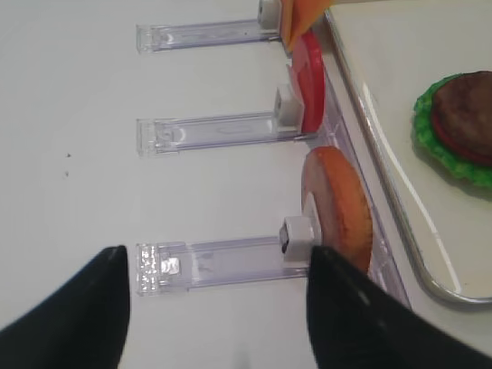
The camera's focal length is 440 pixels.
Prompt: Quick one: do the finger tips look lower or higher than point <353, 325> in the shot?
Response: higher

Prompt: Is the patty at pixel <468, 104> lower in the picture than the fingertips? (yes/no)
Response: no

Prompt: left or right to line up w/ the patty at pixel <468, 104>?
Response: right

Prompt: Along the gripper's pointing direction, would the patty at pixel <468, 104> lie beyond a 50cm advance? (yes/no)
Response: no

